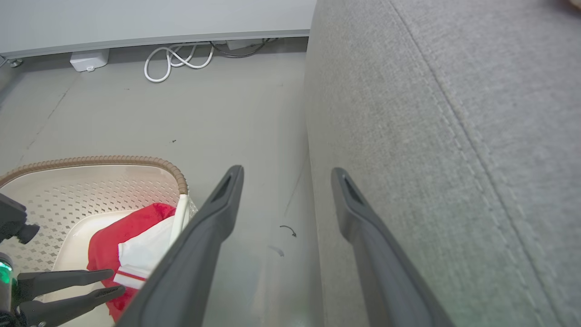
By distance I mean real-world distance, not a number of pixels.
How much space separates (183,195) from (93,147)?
1.300 feet

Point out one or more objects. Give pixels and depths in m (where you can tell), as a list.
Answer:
- white cable coil (177, 59)
- garment (118, 241): 0.330 m
- basket (91, 160): 0.285 m
- small white box (89, 60): 0.624 m

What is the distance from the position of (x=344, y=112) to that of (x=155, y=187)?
0.306 m

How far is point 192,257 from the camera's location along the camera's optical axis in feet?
0.210

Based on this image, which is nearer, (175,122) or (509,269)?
(509,269)

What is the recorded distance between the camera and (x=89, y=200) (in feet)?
1.172

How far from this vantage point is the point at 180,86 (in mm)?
599

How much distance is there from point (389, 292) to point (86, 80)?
867 mm

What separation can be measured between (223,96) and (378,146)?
1.726ft

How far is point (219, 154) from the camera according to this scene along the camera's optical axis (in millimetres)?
486

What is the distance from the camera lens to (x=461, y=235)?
85mm

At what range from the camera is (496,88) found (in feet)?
0.317

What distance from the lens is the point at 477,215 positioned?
0.083 metres

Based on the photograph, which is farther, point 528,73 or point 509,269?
point 528,73

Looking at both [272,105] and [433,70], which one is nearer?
[433,70]

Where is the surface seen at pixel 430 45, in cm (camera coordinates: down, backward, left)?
(-6.6, -12.4, -8.2)

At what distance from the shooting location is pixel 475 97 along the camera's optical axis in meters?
0.100

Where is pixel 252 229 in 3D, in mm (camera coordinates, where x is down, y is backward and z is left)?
(124, -401, 66)
